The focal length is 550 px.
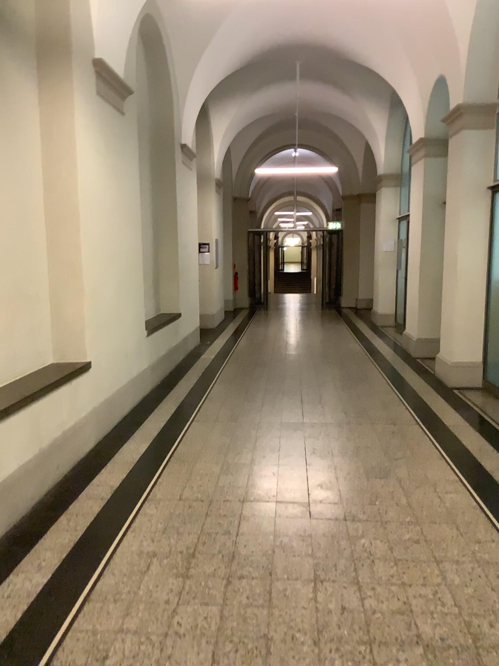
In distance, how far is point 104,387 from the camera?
15.1ft

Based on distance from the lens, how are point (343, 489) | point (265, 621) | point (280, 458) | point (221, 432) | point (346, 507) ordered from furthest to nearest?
1. point (221, 432)
2. point (280, 458)
3. point (343, 489)
4. point (346, 507)
5. point (265, 621)

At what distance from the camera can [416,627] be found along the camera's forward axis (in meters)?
2.23

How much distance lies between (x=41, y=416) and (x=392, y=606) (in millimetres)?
2289

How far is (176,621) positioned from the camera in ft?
7.46

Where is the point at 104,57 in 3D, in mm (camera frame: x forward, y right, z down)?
(4605, -1203, -2232)

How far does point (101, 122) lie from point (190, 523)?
3248 mm

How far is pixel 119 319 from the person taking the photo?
4922 millimetres

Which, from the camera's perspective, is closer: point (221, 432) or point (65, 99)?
point (65, 99)

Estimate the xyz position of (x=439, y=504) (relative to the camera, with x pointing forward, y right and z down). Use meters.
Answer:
(3.31, 1.14, 1.07)

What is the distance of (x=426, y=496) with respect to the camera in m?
3.41

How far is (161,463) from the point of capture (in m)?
3.97

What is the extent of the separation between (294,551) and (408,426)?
2238mm

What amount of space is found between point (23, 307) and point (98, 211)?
3.72 feet

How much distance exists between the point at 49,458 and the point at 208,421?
161cm

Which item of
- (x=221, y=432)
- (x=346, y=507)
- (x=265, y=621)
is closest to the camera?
(x=265, y=621)

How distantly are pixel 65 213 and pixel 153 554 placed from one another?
2582mm

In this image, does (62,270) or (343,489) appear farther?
(62,270)

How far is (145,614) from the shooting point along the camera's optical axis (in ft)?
7.61

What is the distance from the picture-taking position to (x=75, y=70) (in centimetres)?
415

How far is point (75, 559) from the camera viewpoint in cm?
273

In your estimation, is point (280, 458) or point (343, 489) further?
point (280, 458)

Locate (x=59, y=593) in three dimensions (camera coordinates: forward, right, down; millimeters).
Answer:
(2463, -840, 1190)
